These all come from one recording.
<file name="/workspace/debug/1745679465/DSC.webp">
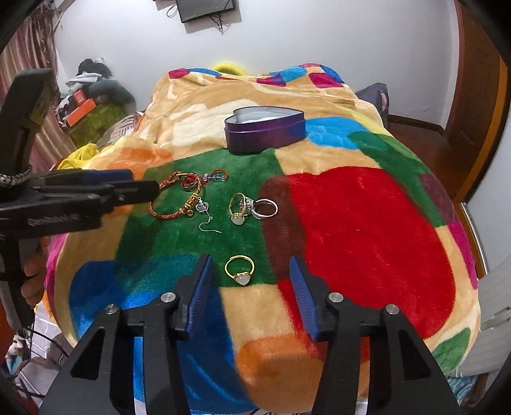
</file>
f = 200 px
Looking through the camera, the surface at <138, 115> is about 90.8cm away.
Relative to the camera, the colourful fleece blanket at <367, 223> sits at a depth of 12.7cm.
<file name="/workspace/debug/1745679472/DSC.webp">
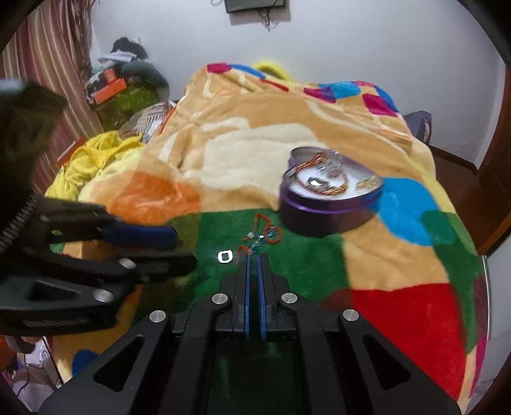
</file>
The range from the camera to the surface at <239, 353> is 9.6cm.
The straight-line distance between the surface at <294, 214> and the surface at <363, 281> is 7.4cm.
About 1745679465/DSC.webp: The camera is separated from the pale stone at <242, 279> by 11.5cm.
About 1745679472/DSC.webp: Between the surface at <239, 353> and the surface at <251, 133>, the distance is 27.6cm.
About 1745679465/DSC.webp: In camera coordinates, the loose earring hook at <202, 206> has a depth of 16.3cm.
